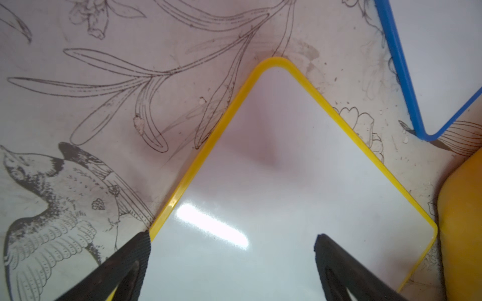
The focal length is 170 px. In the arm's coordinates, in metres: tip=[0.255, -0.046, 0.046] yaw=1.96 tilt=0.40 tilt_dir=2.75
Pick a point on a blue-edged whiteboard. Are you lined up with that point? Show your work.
Blue-edged whiteboard: at (432, 29)
Going straight down, the gripper lands at: (220, 209)
Error right in the picture ≈ 0.190 m
Error up in the picture ≈ 0.135 m
Picture right, in the arm's axes = (cos(yaw), sin(yaw)) = (cos(1.96), sin(1.96)) = (-0.379, 0.925)
Picture up, in the arm's axes = (-sin(yaw), cos(yaw)) = (-0.925, -0.379)
Move = error right · picture right + error up · picture up = 0.190 · (-0.379, 0.925) + 0.135 · (-0.925, -0.379) = (-0.197, 0.125) m
Target = tip + move = (0.255, -0.046) + (-0.197, 0.125) = (0.058, 0.079) m
Length of the move = √((-0.197)² + 0.125²) = 0.233 m
Lined up (within 0.02 m)? 0.233 ≥ 0.02, so no
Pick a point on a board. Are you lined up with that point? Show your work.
Board: at (285, 179)
Going straight down, the gripper lands at: (220, 209)
Error right in the picture ≈ 0.054 m
Error up in the picture ≈ 0.018 m
Picture right, in the arm's axes = (cos(yaw), sin(yaw)) = (cos(1.96), sin(1.96)) = (-0.379, 0.925)
Picture up, in the arm's axes = (-sin(yaw), cos(yaw)) = (-0.925, -0.379)
Move = error right · picture right + error up · picture up = 0.054 · (-0.379, 0.925) + 0.018 · (-0.925, -0.379) = (-0.037, 0.043) m
Target = tip + move = (0.255, -0.046) + (-0.037, 0.043) = (0.218, -0.003) m
Length of the move = √((-0.037)² + 0.043²) = 0.057 m
Lined up (within 0.02 m)? 0.057 ≥ 0.02, so no
